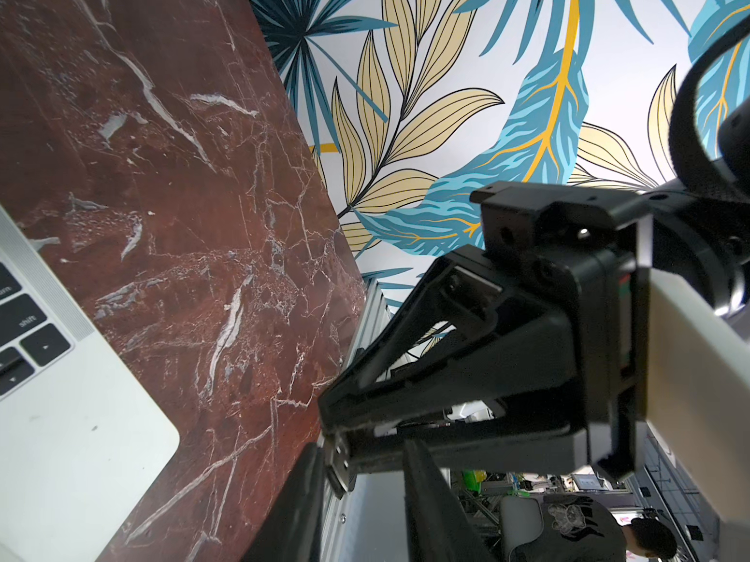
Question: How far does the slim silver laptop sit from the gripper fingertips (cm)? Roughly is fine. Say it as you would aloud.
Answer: Eighteen centimetres.

